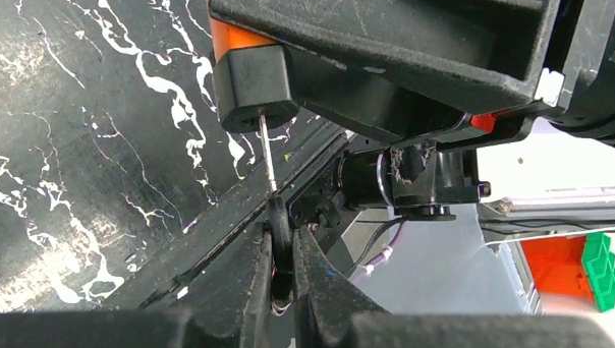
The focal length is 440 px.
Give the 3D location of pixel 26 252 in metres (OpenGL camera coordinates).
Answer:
(-0.178, -0.050, -0.269)

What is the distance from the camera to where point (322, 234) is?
0.45 meters

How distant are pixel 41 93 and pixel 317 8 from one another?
0.818ft

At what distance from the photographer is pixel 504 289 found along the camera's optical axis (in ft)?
2.49

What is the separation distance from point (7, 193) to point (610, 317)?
3.00 m

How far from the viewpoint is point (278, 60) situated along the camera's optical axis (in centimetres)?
11.4

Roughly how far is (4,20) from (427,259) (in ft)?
1.72

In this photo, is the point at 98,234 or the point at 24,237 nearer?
the point at 24,237

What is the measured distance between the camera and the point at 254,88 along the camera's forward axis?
0.11 meters

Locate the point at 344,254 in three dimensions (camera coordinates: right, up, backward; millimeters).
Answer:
(40, -88, -478)

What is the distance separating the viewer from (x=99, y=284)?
0.30 m

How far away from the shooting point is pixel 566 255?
8.147ft

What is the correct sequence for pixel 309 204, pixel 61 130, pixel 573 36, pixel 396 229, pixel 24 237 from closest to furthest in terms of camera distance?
pixel 573 36 → pixel 24 237 → pixel 61 130 → pixel 309 204 → pixel 396 229

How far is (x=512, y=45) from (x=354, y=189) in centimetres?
34.6

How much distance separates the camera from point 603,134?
161mm

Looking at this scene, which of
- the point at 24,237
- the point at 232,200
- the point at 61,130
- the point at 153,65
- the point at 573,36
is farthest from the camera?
the point at 232,200

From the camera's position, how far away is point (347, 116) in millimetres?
166

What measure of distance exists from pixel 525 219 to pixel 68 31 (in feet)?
2.17

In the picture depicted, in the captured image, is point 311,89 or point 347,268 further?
point 347,268

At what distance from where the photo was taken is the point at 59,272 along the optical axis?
0.28 m

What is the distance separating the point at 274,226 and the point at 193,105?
0.26 meters

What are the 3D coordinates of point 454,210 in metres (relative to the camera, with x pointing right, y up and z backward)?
(0.217, -0.054, -0.659)

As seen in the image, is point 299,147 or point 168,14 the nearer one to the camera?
point 168,14
